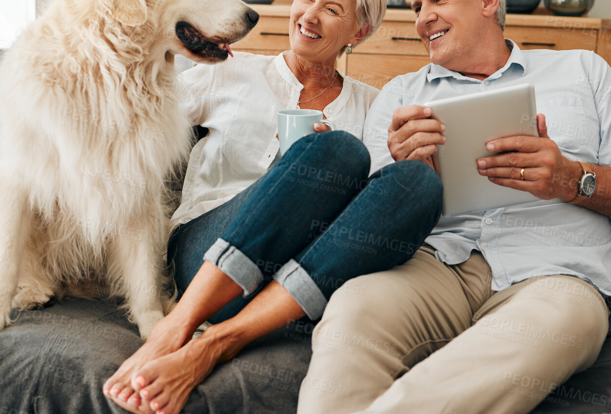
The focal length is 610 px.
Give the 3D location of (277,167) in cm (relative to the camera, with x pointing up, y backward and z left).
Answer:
(8, -121, 6)

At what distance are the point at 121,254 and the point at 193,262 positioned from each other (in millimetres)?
171

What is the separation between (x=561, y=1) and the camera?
331 centimetres

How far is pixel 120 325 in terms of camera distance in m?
1.35

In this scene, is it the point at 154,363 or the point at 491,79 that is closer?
the point at 154,363

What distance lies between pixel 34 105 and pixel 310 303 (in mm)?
678

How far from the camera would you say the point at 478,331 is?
3.39ft

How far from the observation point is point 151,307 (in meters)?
1.37

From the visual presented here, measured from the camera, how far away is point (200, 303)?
3.83 feet

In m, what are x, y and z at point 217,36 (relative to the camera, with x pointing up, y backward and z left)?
(0.38, -1.35, 0.20)

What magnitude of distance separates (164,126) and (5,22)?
3073mm

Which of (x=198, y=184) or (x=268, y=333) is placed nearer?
(x=268, y=333)

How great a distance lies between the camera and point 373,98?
5.91 feet

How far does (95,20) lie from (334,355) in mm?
817

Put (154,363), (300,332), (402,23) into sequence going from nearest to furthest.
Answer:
1. (154,363)
2. (300,332)
3. (402,23)

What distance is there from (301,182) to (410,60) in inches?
91.7

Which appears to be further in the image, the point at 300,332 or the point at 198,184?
the point at 198,184

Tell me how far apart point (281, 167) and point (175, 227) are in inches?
18.1

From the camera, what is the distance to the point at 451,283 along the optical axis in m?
1.26

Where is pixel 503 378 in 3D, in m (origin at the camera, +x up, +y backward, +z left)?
(-0.27, -0.95, -0.31)

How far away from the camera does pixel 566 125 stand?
55.4 inches

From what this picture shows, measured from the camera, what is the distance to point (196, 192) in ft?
5.24

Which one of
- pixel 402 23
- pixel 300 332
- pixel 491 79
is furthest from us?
pixel 402 23
